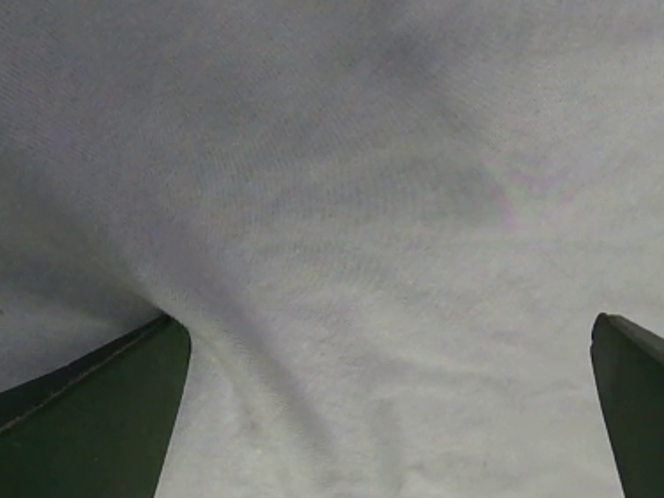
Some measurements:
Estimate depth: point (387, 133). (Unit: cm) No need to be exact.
15 cm.
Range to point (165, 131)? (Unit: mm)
130 mm.
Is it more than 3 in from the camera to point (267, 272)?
Yes.
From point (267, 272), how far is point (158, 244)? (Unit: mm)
27 mm.
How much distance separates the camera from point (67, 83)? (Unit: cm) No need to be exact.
12 cm.
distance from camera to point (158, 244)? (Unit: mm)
144 mm.
